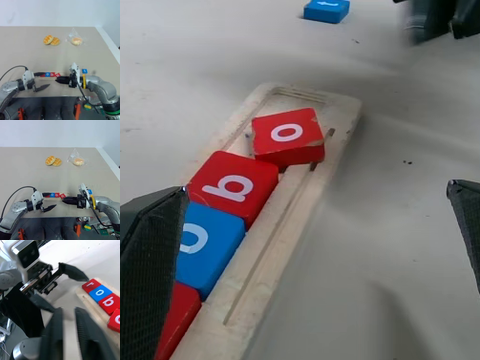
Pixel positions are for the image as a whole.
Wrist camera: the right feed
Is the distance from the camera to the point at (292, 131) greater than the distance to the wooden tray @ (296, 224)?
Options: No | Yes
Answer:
Yes
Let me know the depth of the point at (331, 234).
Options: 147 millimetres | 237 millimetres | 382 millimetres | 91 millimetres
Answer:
147 millimetres
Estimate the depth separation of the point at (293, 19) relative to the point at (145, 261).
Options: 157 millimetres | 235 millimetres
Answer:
235 millimetres
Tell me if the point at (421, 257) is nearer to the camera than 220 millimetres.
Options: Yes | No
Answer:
Yes
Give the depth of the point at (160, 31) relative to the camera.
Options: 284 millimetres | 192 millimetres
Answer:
284 millimetres
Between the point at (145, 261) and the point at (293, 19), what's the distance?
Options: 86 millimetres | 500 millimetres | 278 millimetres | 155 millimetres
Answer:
278 millimetres
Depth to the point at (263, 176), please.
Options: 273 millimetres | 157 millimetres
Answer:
157 millimetres
